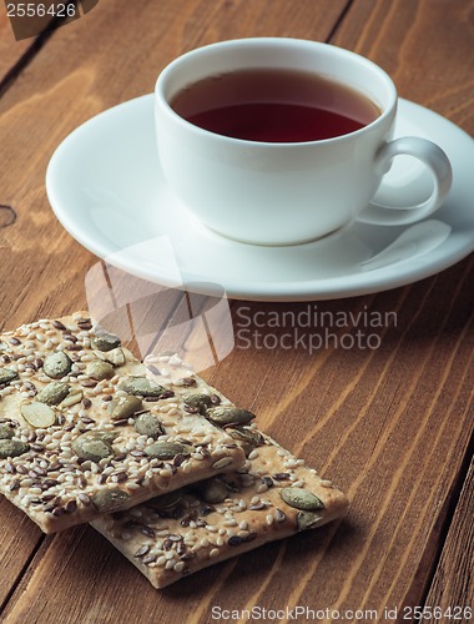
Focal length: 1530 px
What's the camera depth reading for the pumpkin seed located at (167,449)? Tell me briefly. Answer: Approximately 45.5 cm.
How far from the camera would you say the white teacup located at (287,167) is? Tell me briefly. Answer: Depth: 52.2 cm.
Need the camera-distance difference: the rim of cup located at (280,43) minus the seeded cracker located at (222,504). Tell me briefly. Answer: Around 13.2 cm deeper.
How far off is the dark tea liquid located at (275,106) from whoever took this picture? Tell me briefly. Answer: Somewhere near 58.0 cm.
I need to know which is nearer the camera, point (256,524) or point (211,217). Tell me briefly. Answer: point (256,524)
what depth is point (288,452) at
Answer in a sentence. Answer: It's about 47.5 cm away.
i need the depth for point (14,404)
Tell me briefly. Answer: 47.2 cm.
